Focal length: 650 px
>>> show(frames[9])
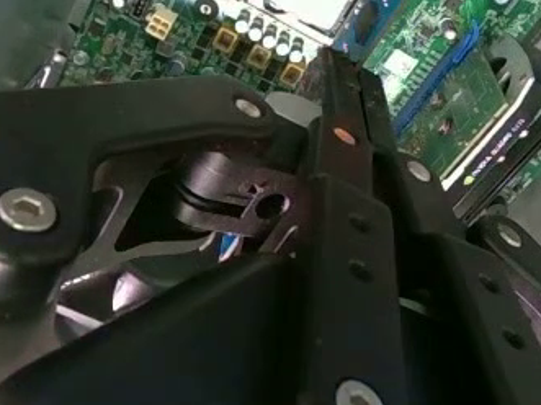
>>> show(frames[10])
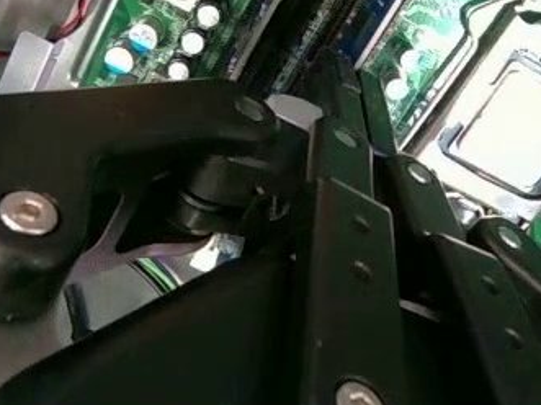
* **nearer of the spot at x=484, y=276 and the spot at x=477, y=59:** spot at x=484, y=276
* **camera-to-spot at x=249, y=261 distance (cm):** 9.1
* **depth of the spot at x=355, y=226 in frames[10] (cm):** 9.6
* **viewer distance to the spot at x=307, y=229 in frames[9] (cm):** 9.3
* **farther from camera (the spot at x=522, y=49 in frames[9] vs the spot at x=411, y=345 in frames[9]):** spot at x=522, y=49 in frames[9]
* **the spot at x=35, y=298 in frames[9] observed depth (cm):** 7.6
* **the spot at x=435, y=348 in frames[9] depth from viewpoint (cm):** 9.1
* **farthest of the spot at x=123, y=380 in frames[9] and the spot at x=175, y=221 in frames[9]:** spot at x=175, y=221 in frames[9]
